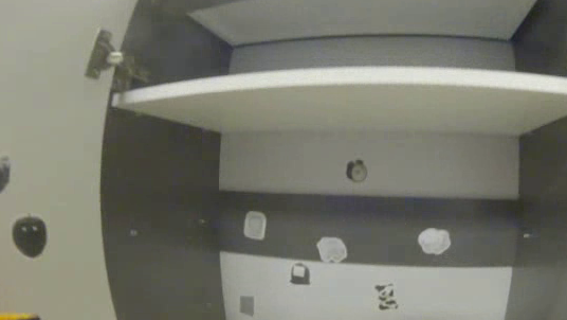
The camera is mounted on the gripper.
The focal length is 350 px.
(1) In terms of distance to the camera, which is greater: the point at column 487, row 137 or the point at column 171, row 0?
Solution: Looks like the point at column 487, row 137.
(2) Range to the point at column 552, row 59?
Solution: Estimated at 27.3 cm.
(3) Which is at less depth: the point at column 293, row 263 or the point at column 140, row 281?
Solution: Closer: the point at column 140, row 281
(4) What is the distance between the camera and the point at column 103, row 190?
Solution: That's 34.6 cm.
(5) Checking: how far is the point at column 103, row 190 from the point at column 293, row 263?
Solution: The distance is about 33.5 cm.
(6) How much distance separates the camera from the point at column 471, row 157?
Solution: I'd say 45.6 cm.
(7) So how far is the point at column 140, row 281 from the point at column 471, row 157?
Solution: Somewhere around 51.3 cm.
